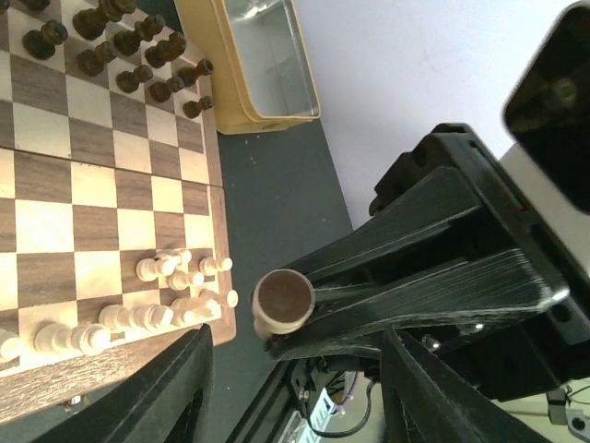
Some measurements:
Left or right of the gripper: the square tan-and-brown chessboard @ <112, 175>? Left!
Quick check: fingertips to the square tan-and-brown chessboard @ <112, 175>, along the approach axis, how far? The square tan-and-brown chessboard @ <112, 175>: 167 millimetres.
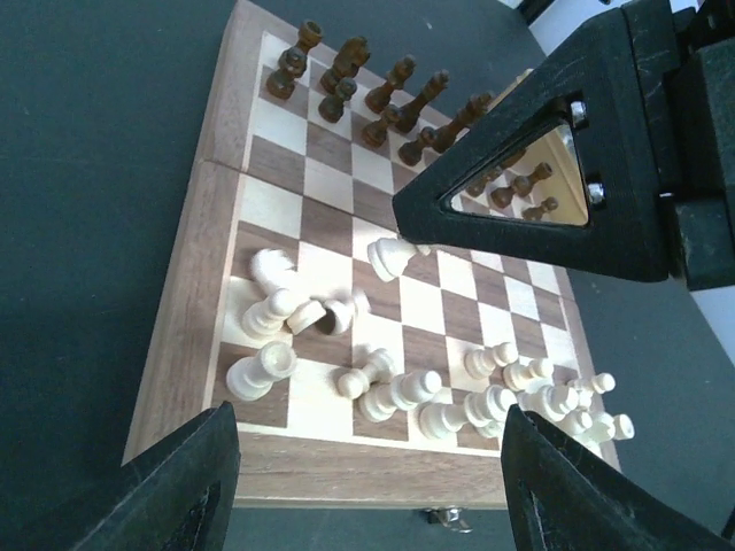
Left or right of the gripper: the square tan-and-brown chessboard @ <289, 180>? Left!
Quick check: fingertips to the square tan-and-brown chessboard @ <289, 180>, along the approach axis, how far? The square tan-and-brown chessboard @ <289, 180>: 161 millimetres.
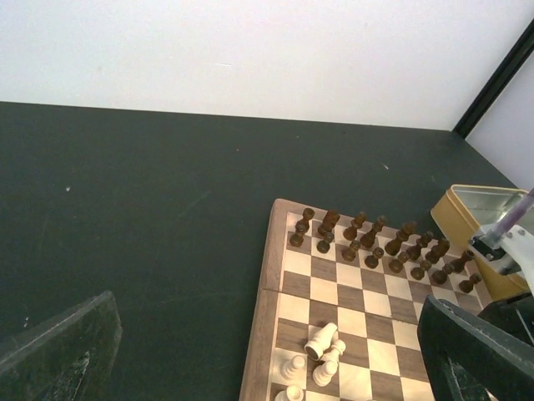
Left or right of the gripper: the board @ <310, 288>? Right!
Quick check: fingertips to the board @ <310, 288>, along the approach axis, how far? The board @ <310, 288>: 205 millimetres.
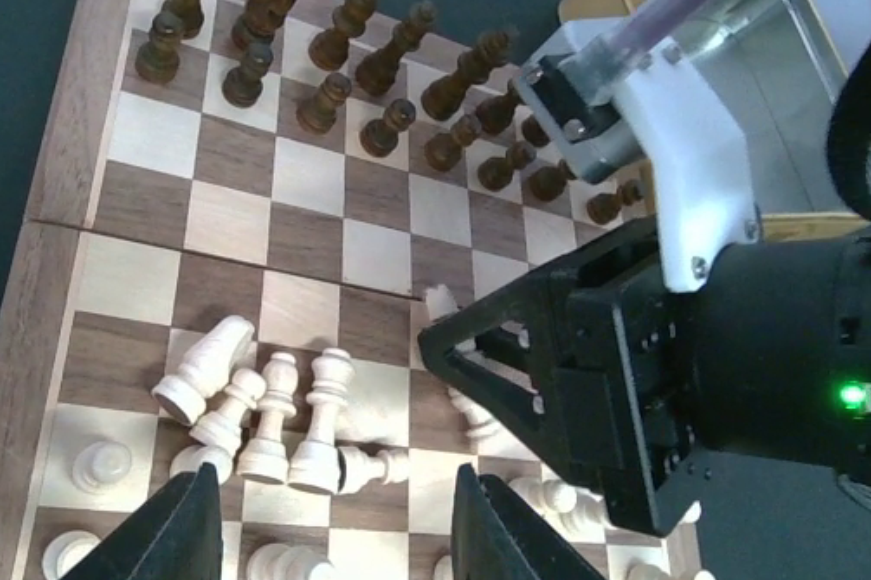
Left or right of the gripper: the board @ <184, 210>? Left!
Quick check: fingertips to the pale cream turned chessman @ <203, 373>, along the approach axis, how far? The pale cream turned chessman @ <203, 373>: 105 millimetres.
